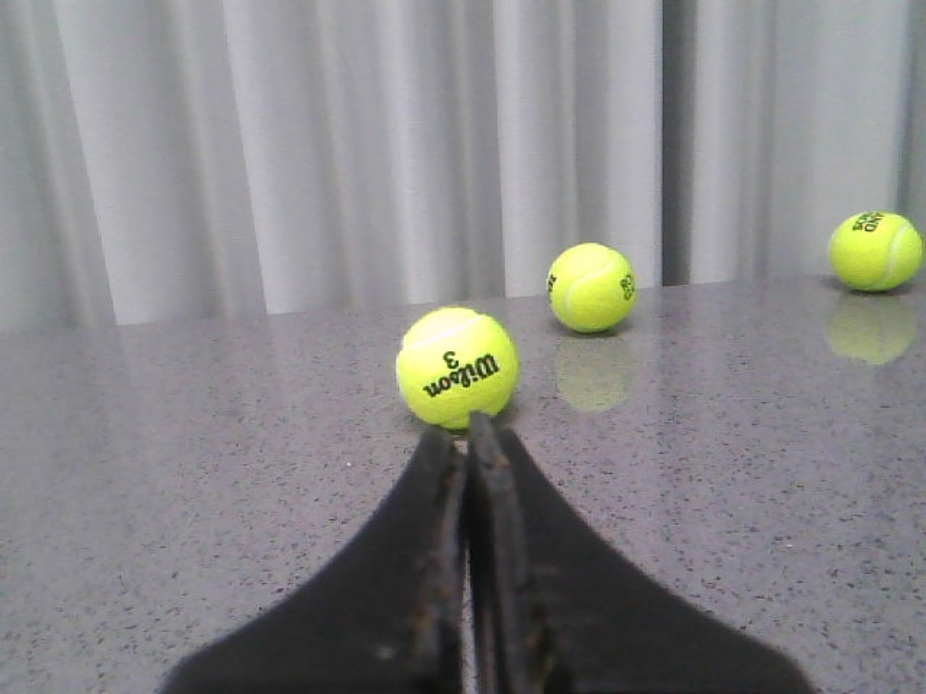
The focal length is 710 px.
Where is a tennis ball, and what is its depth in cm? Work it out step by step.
Location: (456, 367)
Edge pixels: (401, 392), (512, 339)
Size in pixels = √((512 - 401)² + (392 - 339)²) = 123 px
Actual size ≈ 6.8 cm
Depth = focal length × actual size / size in pixels = 710 × 6.8 / 123 = 39.3 cm
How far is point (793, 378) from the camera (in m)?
0.435
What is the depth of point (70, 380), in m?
0.541
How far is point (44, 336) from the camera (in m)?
0.674
